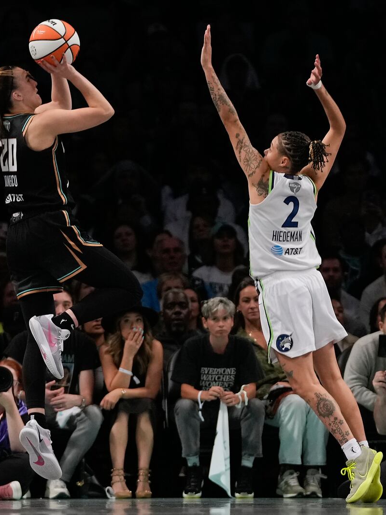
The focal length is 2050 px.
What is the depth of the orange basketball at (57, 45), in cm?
1195.5
